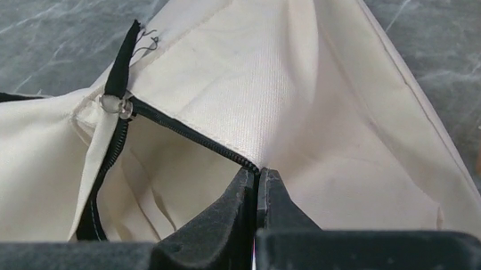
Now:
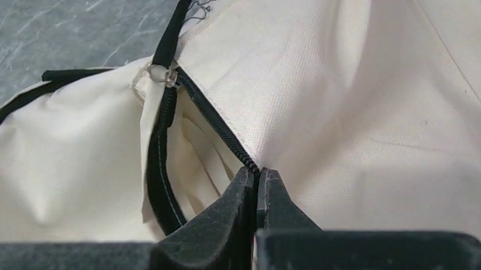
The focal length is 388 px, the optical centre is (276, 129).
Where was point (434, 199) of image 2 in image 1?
[340, 214]
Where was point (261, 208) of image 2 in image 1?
on the gripper
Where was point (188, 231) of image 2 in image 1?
on the gripper
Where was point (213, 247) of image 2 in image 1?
on the gripper
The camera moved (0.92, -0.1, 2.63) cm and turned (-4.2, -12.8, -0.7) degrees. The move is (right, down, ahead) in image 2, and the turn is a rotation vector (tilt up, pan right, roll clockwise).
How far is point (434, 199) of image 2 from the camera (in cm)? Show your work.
Same point in image 1: (340, 214)
Lens distortion: small
Without the rotation = (340, 214) rotated by (4.2, 12.8, 0.7) degrees = (432, 190)
Parallax in y = 190 - 199 = -9 px, too small to triangulate
Depth by eye ≈ 21.9 cm
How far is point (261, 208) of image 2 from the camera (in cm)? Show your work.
Same point in image 1: it moves with the camera, so can't triangulate
Depth by eye ≈ 10.3 cm
